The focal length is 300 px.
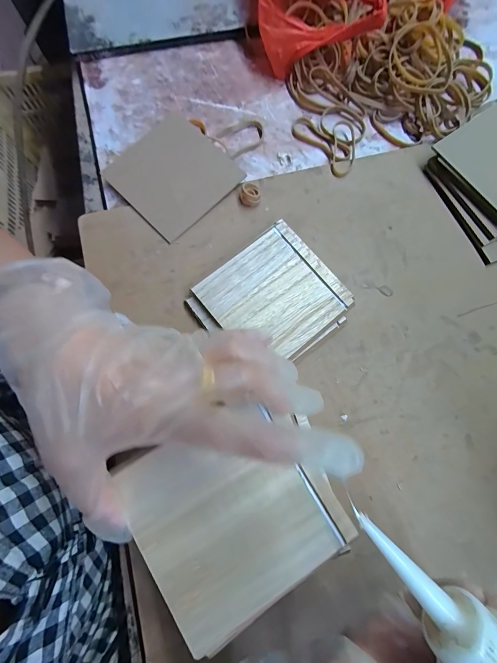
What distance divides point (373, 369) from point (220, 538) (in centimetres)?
18.9

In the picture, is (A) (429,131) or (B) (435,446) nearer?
(B) (435,446)

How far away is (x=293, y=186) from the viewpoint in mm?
322

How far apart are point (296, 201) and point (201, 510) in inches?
11.31

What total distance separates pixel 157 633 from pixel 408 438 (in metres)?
0.245

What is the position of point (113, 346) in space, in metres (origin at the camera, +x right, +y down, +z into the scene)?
(-0.072, 0.008, 0.162)

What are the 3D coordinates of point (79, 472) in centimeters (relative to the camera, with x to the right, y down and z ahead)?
(-8.5, 7.1, 15.4)

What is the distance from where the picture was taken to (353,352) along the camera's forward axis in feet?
0.931

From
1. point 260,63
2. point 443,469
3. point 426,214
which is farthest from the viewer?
point 260,63

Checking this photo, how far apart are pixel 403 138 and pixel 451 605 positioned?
1.347 feet

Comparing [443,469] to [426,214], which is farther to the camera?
[426,214]

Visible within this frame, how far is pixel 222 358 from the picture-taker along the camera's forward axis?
0.539 feet

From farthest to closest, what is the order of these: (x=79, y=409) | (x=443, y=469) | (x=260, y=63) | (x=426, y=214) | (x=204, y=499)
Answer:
(x=260, y=63)
(x=426, y=214)
(x=443, y=469)
(x=204, y=499)
(x=79, y=409)

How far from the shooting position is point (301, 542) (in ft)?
0.568

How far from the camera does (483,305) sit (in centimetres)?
29.8

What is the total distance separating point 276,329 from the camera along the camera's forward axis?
0.886ft

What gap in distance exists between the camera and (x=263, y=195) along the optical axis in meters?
0.315

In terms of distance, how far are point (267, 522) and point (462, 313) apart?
0.263 metres

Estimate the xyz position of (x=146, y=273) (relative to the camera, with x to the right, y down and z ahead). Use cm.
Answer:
(-10.0, -5.7, 29.8)

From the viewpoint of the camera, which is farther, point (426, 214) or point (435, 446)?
point (426, 214)

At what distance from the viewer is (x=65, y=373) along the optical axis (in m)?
0.150

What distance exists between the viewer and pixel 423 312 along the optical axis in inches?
11.64

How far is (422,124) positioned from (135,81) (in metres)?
0.333
